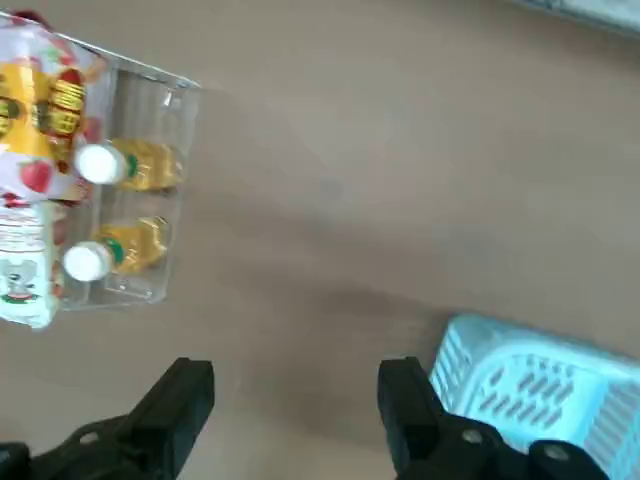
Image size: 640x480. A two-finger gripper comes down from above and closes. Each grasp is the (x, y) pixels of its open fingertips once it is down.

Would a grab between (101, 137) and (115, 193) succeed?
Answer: Yes

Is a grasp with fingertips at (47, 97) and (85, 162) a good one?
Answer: No

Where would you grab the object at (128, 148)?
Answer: [[88, 132], [137, 195]]

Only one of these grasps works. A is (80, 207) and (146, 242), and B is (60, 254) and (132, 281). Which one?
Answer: B

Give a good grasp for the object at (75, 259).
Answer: [[91, 229], [115, 281]]

